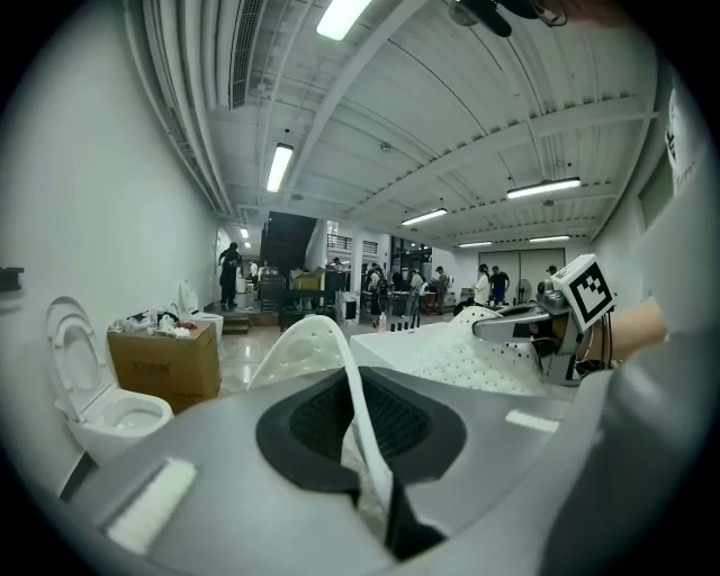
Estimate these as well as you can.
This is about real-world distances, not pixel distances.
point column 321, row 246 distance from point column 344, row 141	2.86 metres
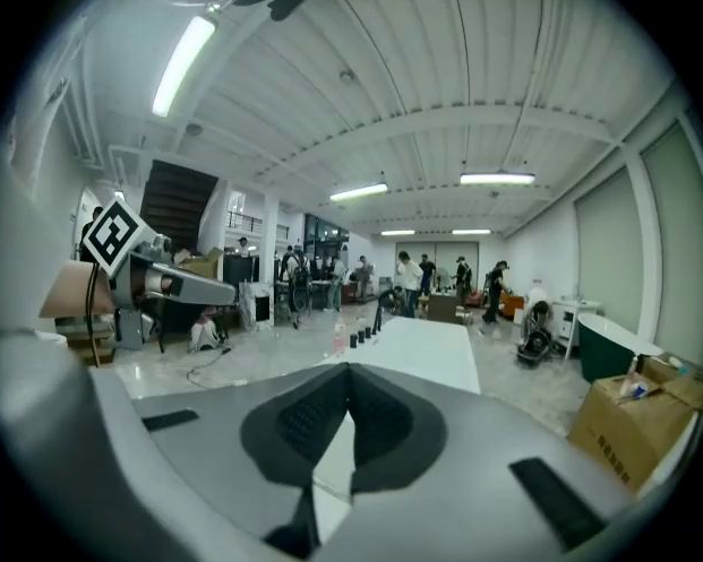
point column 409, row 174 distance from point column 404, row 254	1.57 metres
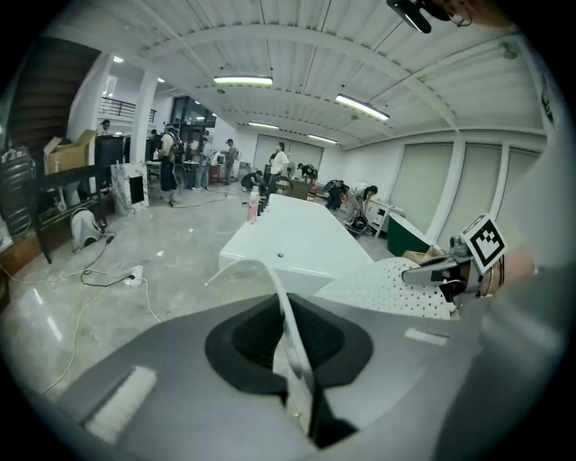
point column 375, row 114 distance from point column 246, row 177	4.13 metres
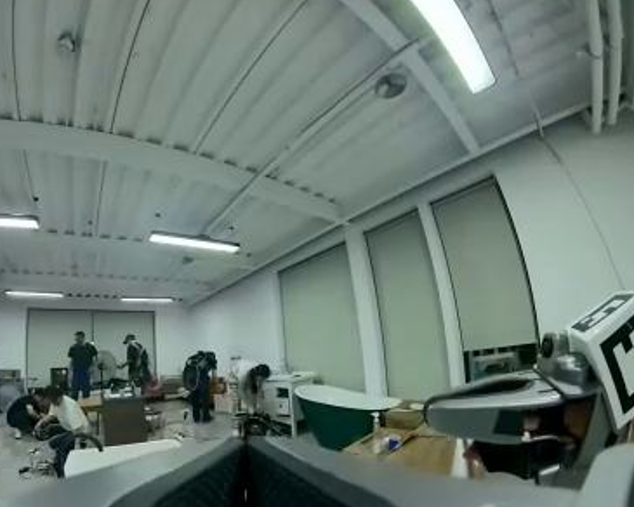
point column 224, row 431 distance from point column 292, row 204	3.34 metres
